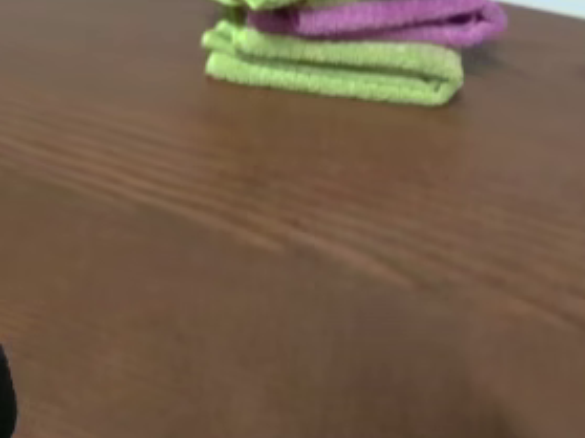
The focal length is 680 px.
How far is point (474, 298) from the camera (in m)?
0.308
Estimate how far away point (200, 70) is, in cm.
44.9
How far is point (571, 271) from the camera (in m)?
0.327
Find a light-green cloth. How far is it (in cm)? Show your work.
Location: (378, 70)
Endpoints: (205, 43), (462, 83)
Apparent size = √((462 − 205)² + (83 − 43)²) = 260 px
Real size ≈ 16.2 cm
Distance = focal length × real size / apparent size = 680 × 16.2 / 260 = 42.4 cm
